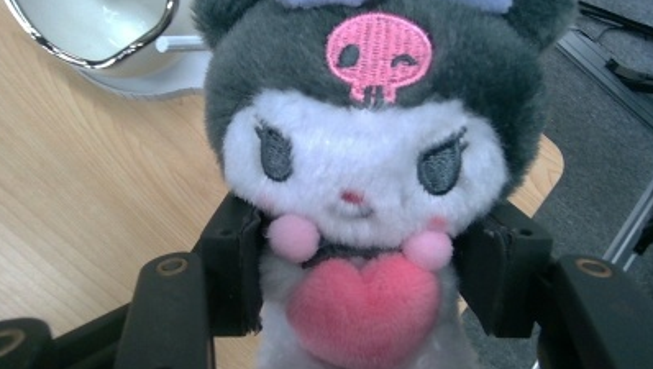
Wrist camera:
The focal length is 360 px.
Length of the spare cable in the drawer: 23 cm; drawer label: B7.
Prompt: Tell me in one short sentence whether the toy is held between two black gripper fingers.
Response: Yes, black gripper fingers are on both sides of the toy.

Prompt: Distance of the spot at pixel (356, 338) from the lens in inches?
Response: 3

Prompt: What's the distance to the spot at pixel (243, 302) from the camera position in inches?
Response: 3

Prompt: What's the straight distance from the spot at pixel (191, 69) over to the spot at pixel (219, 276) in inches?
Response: 11

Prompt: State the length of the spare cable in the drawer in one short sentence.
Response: The spare cable in the drawer is 23 cm long.

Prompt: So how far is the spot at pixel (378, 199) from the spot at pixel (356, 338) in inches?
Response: 1

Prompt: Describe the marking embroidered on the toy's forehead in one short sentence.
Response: It is a pink skull with one eye winking.

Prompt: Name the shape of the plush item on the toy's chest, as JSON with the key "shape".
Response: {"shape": "heart"}

